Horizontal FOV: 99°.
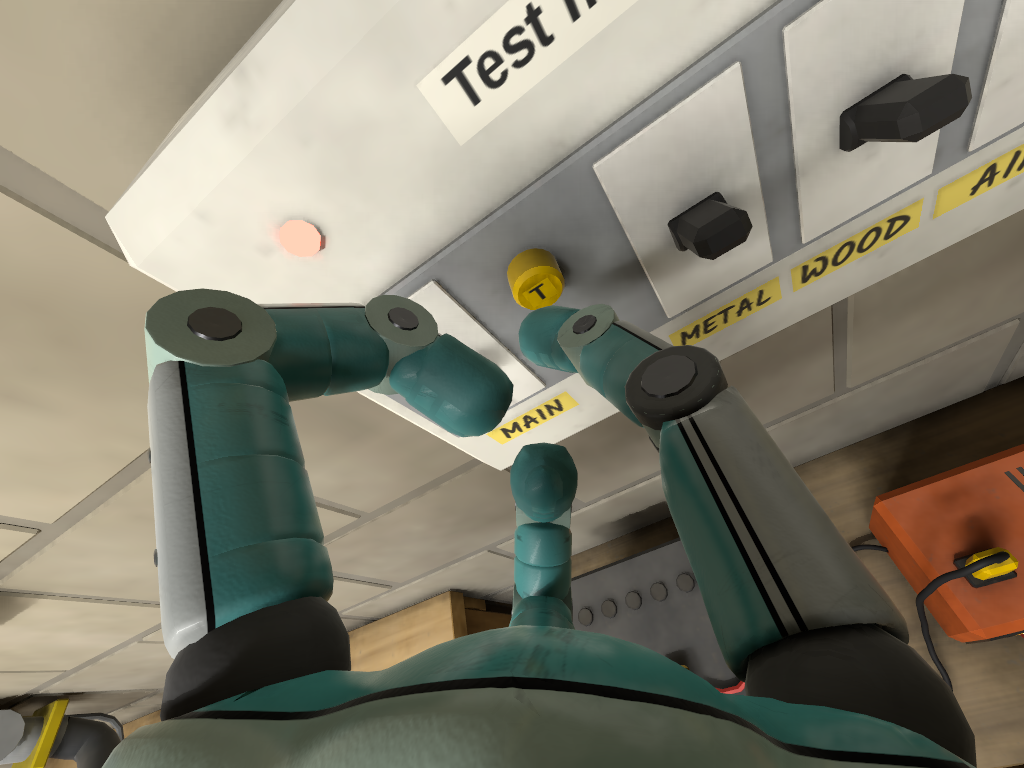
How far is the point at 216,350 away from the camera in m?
0.07

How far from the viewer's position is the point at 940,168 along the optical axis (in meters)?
0.15

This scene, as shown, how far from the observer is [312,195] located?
0.12 metres

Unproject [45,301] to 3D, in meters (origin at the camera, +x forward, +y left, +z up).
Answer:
(0.236, 0.254, 0.045)

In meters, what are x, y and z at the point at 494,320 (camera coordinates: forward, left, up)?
(0.168, 0.007, 0.025)

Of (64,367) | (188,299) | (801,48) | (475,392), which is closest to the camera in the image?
(188,299)

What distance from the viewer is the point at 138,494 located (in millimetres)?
384

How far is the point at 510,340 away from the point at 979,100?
0.17m

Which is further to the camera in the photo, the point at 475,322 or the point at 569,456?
the point at 475,322

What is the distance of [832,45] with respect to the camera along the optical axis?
115 mm

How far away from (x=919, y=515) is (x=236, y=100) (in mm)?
629

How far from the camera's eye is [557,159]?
0.13 m

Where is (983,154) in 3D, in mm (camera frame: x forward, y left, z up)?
(158, -171, 83)

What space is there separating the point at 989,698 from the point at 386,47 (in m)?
0.75

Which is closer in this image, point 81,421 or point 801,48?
point 801,48

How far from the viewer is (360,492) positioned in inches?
17.87

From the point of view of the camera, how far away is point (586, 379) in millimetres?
107

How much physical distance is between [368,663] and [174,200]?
0.89 metres

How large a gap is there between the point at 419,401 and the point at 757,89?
127mm

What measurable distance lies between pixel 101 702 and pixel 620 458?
1.22 m

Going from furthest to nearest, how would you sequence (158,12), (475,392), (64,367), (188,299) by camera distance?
(64,367), (158,12), (475,392), (188,299)

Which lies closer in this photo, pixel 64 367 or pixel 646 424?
pixel 646 424

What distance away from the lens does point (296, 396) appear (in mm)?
80
